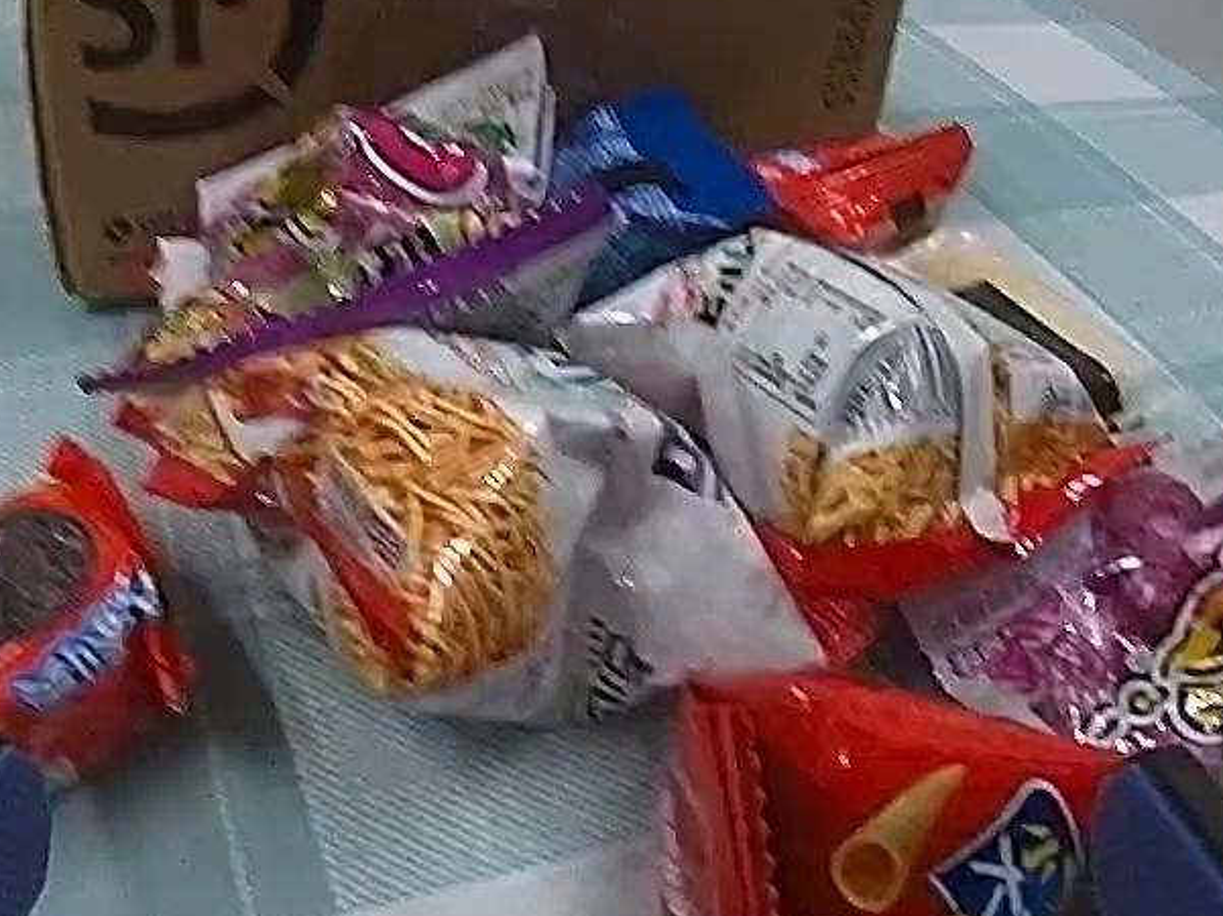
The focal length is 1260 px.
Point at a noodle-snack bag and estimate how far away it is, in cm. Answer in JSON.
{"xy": [902, 442], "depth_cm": 24.8}
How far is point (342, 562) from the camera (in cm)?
23.0
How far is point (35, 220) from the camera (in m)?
0.394
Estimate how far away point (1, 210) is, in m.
0.397
